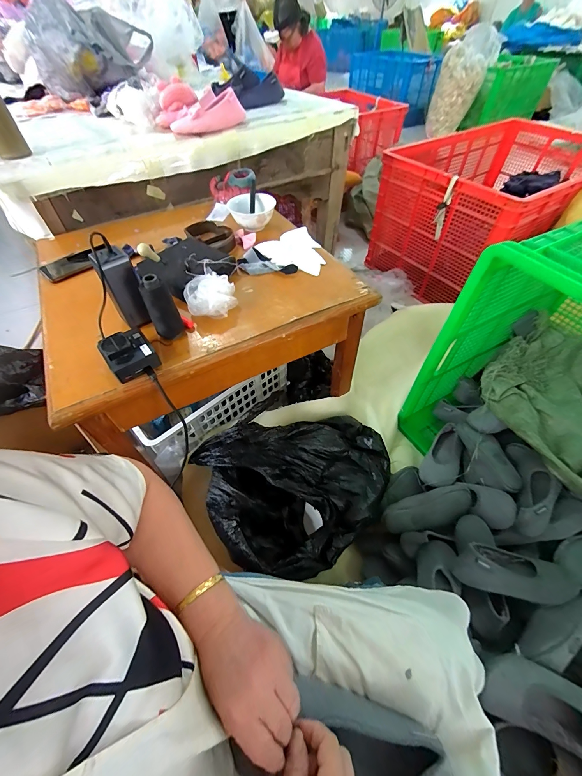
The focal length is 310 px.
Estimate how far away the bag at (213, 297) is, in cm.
58.2
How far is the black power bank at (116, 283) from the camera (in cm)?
53.1
